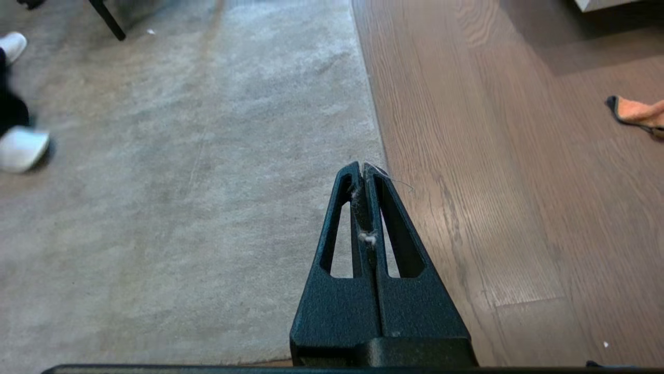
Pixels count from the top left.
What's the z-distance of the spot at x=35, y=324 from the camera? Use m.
It's about 0.755m away.
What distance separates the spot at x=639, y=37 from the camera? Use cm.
80.5cm.
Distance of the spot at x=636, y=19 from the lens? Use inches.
Roughly 32.5in.
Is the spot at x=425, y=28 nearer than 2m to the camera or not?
yes
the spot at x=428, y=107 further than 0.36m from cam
yes
